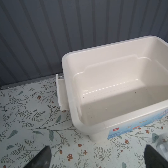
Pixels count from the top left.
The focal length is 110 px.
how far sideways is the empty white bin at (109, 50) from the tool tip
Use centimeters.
4.4 cm to the right

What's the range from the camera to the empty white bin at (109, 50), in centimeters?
34.2 cm

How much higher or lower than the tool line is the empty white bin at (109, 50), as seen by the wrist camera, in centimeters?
4.3 cm up

